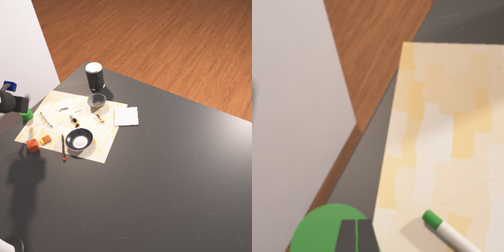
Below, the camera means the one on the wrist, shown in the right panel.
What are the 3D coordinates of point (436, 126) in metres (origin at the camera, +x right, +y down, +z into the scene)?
(0.040, 0.001, 0.236)

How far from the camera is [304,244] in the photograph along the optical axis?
0.17 meters

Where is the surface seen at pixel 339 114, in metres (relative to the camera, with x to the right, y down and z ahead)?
(-0.108, -0.032, 0.926)

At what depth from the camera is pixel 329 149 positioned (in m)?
0.94

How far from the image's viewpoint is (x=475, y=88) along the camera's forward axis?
25.0 centimetres

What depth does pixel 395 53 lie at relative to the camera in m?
1.21

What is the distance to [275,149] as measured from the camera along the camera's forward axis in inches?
27.04

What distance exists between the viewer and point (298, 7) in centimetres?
61.1

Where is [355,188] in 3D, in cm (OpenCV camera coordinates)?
(-1.4, 4.1, 21.7)

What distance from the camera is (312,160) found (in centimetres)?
86.1

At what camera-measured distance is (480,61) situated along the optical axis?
0.863ft

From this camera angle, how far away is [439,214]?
204 millimetres
